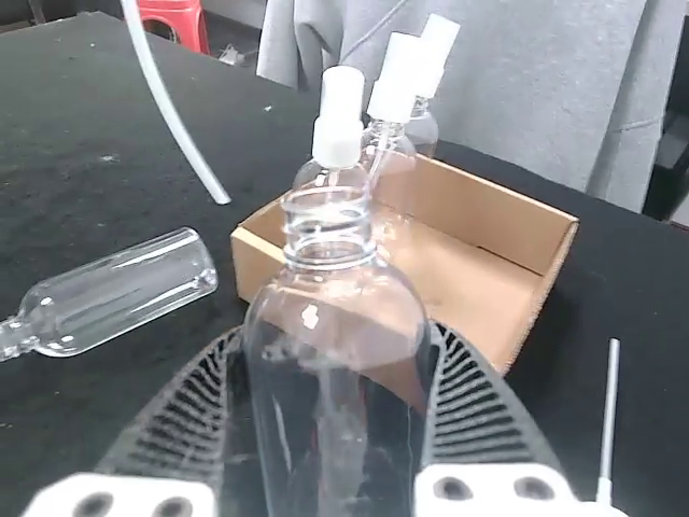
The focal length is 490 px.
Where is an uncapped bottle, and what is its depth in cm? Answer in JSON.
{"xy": [109, 289], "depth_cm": 26.6}
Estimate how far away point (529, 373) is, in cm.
26.7
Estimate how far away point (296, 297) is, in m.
0.11
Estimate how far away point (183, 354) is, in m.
0.26
